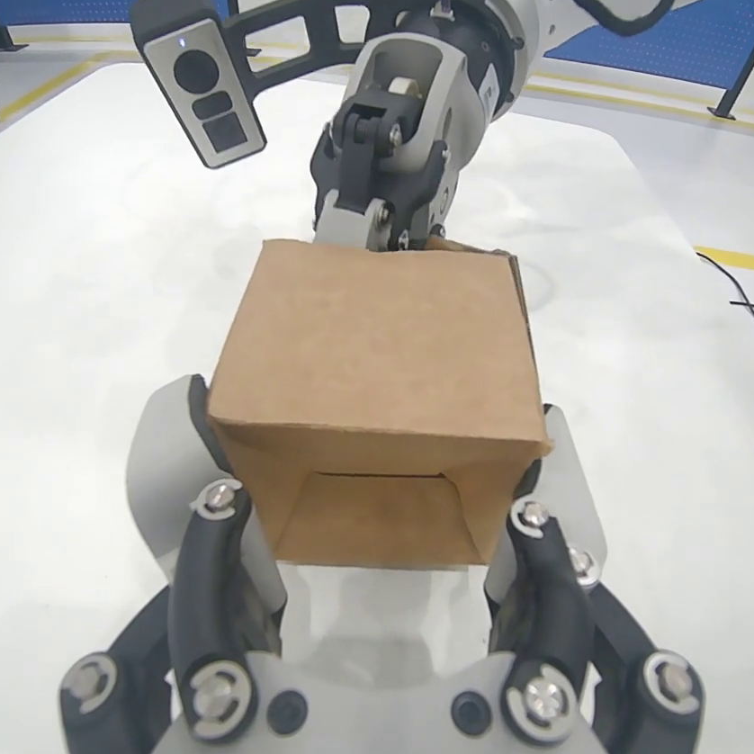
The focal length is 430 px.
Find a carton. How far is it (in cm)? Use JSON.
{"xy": [375, 340], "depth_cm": 11.0}
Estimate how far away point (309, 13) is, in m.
0.182
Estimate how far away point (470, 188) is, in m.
0.359
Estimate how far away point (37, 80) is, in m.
2.074
